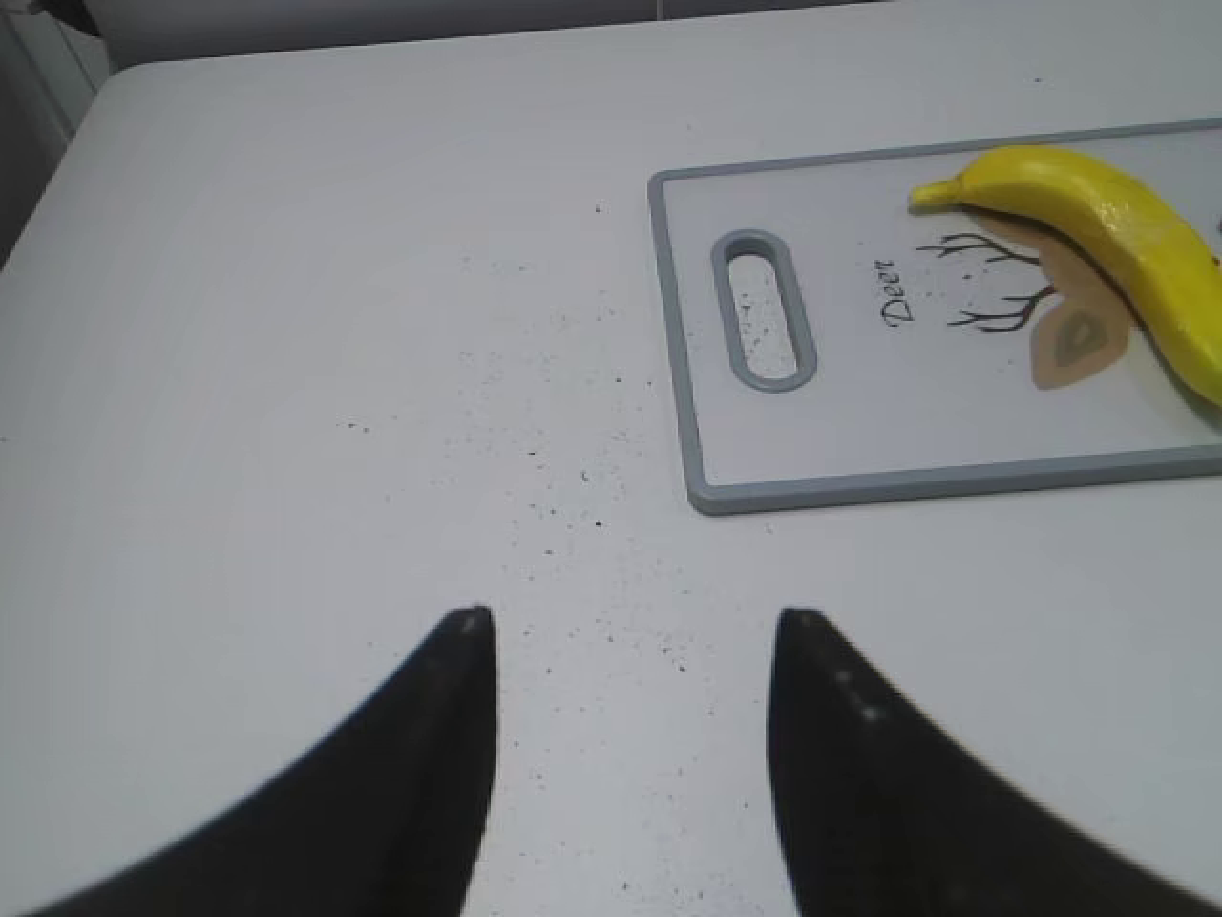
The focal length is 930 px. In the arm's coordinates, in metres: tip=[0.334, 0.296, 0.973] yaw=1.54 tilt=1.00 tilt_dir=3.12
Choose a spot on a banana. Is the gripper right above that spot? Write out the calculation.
Banana: at (1096, 205)
Spot straight below the gripper: below the image
Gap right in the image ≈ 0.219 m
Gap up in the image ≈ 0.308 m
Image right, in the arm's axes = (cos(yaw), sin(yaw)) = (cos(1.54), sin(1.54)) = (0.031, 1.000)
Image up, in the arm's axes = (-sin(yaw), cos(yaw)) = (-1.000, 0.031)
Move = gap right · image right + gap up · image up = 0.219 · (0.031, 1.000) + 0.308 · (-1.000, 0.031) = (-0.301, 0.229) m
Target = tip + move = (0.334, 0.296) + (-0.301, 0.229) = (0.033, 0.525) m
Distance to move = √((-0.301)² + 0.229²) = 0.378 m
Lined up (within 0.02 m)? 0.378 ≥ 0.02, so no
